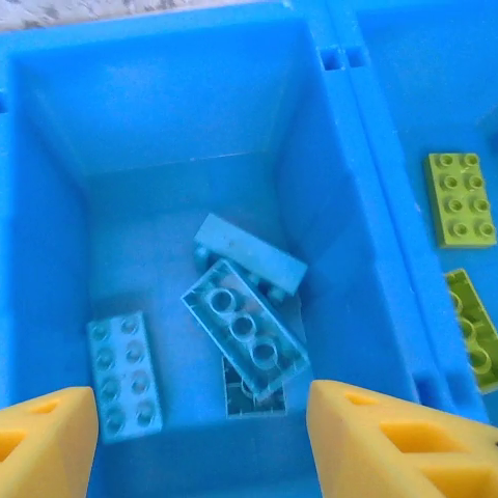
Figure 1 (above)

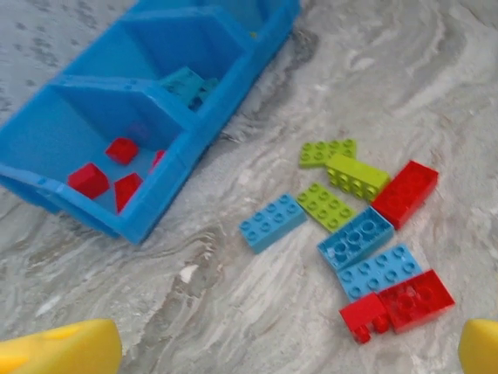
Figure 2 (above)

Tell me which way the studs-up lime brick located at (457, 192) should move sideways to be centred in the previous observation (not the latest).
Left.
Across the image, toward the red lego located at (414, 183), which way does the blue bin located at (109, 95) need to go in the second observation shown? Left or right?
Right.
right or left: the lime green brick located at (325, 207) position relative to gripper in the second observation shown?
Right.
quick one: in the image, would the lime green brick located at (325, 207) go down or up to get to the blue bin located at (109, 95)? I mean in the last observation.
Up.
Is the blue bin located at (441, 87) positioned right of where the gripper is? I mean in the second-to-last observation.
Yes.
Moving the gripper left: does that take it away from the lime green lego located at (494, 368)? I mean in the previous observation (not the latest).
Yes.
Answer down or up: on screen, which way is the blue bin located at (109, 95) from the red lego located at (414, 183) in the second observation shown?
Up.
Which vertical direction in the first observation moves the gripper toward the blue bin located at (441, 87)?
Up.
